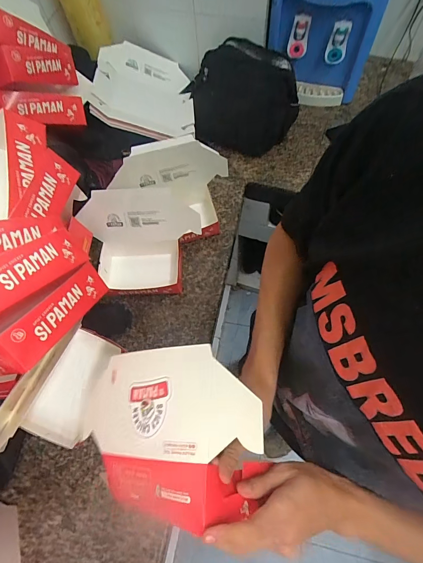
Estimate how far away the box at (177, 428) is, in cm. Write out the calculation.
Opposite edges: (194, 344), (195, 535)
Real size ≈ 24.1 cm
Size in the image = √((195 - 194)² + (535 - 344)²) = 191 px
Focal length ≈ 320 px
Distance from the camera = focal length · real size / size in the image = 320 · 24.1 / 191 = 40.4 cm
